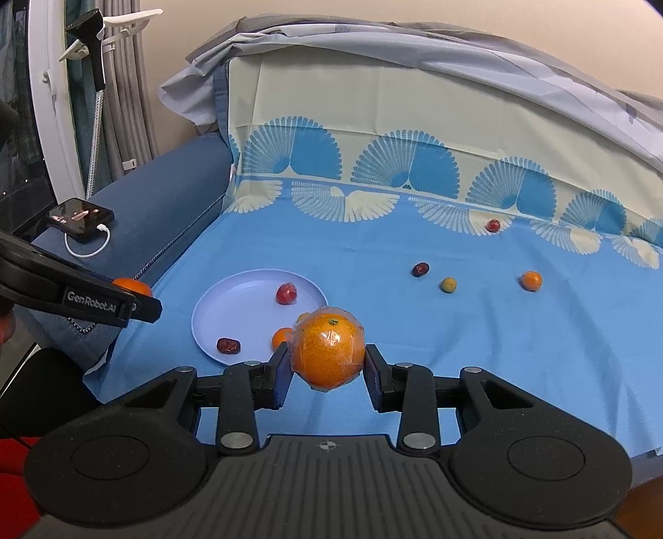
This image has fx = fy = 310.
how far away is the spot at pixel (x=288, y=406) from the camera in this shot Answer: 33.6 cm.
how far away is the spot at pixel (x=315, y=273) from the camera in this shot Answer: 53.9 cm.
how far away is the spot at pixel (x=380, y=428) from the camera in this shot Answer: 31.2 cm.
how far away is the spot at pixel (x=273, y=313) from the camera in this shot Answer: 45.5 cm.
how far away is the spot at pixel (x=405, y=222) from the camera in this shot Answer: 66.7 cm.
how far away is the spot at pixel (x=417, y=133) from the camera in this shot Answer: 67.4 cm.
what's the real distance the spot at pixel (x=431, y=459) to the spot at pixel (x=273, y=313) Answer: 41.6 cm.
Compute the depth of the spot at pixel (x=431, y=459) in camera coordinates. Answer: 5.3 cm.
